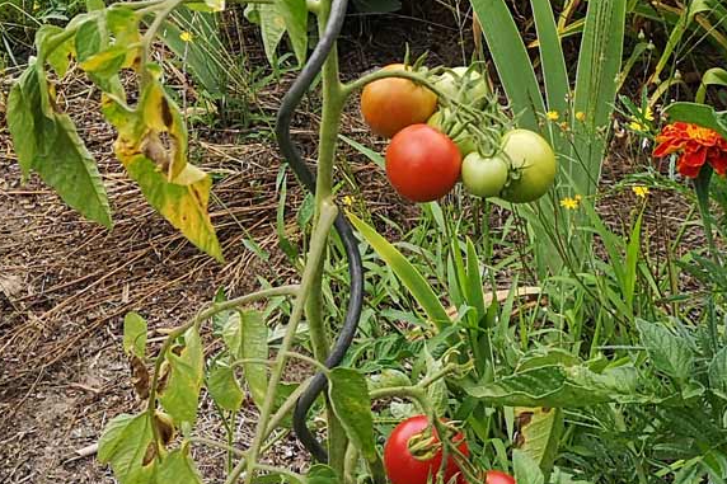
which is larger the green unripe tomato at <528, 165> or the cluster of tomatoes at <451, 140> the cluster of tomatoes
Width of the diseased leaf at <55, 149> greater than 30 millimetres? yes
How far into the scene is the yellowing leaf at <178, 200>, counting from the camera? 974 millimetres
